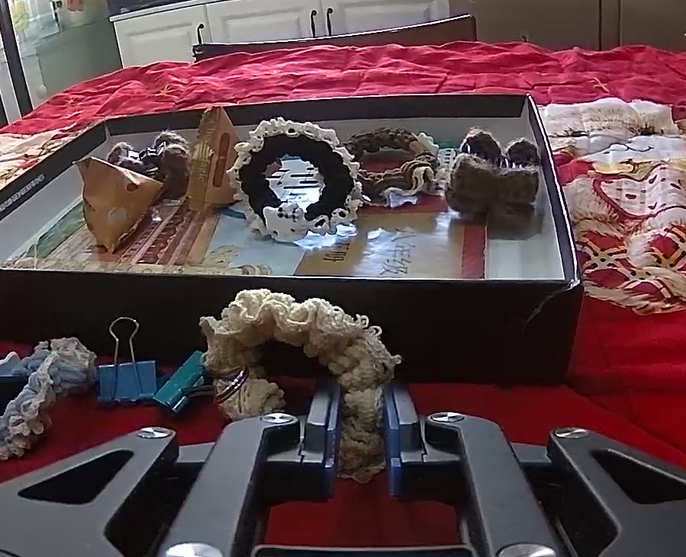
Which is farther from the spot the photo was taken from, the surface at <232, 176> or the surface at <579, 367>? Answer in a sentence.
Between the surface at <232, 176> and the surface at <579, 367>, the greater distance from the camera belongs to the surface at <232, 176>.

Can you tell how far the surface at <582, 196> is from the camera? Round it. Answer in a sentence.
The distance between the lens and the surface at <582, 196> is 29 centimetres.

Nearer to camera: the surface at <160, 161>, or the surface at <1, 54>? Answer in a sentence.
The nearer to the camera, of the surface at <160, 161> and the surface at <1, 54>, is the surface at <160, 161>.

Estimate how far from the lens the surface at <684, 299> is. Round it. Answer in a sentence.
Measured from the camera, the surface at <684, 299> is 21 centimetres away.

